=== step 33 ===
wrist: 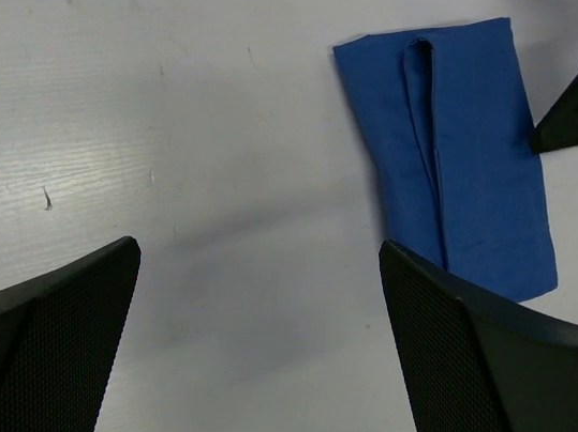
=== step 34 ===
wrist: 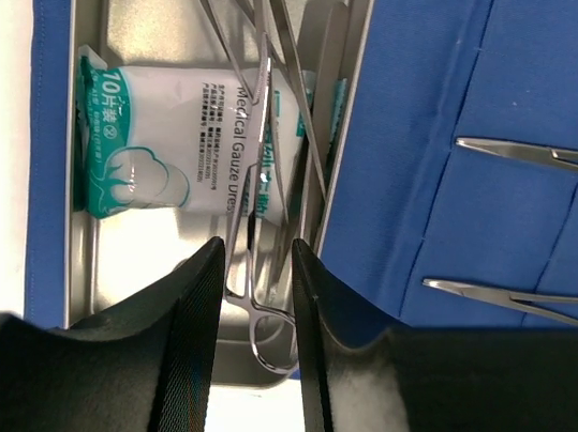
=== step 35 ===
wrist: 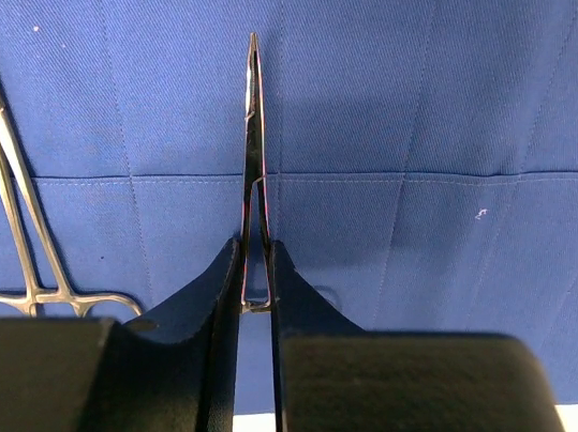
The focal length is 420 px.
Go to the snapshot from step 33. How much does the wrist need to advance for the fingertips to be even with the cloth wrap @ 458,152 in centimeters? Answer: 14
